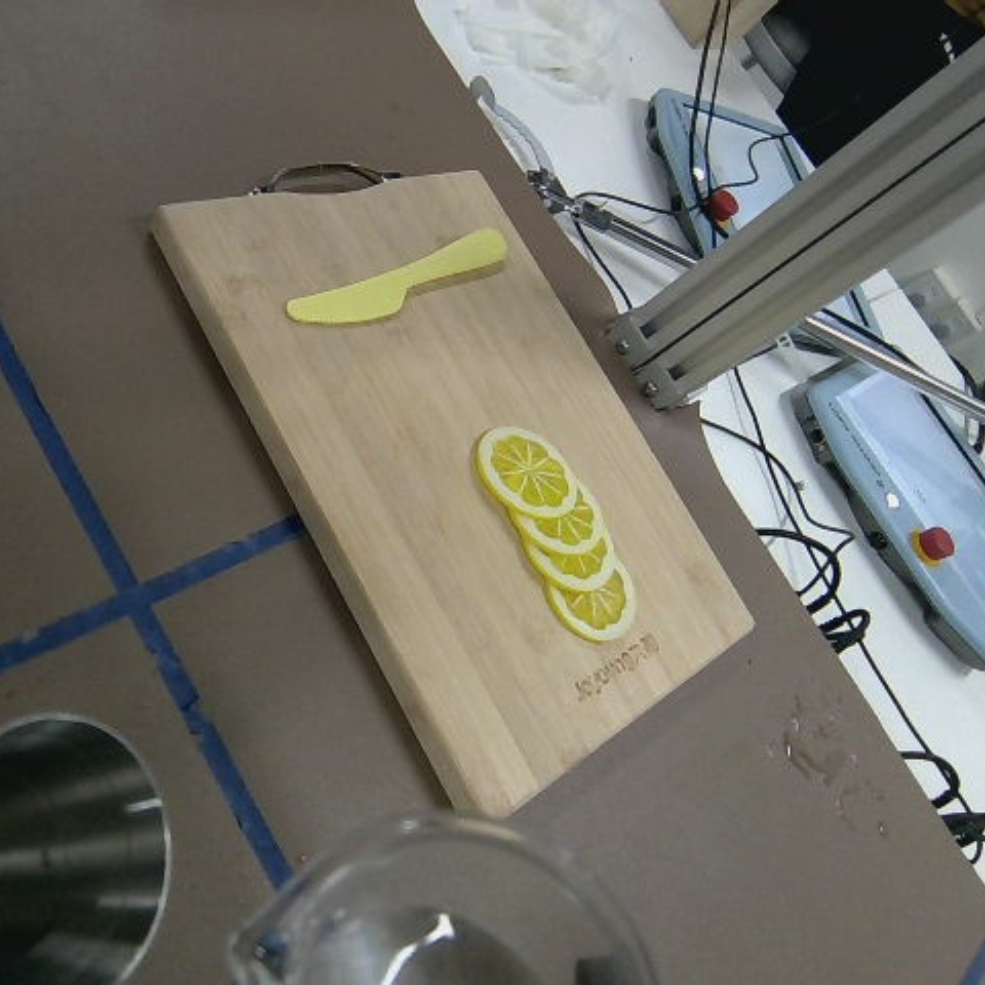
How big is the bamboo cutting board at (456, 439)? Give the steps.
Physical size ~ 32.1 cm
Opposite edges: (326, 195), (612, 731)
Size in the image = sqrt((612 - 326)**2 + (731 - 195)**2) = 608 px
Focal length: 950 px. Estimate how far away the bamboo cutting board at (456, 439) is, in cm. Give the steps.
Depth = focal length * physical size / size in the image = 950 * 32.1 / 608 = 50.2 cm
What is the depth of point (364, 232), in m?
0.53
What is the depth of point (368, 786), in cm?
40.6
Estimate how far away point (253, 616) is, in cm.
41.4
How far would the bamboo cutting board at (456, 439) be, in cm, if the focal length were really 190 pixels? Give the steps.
Depth = focal length * physical size / size in the image = 190 * 32.1 / 608 = 10.0 cm
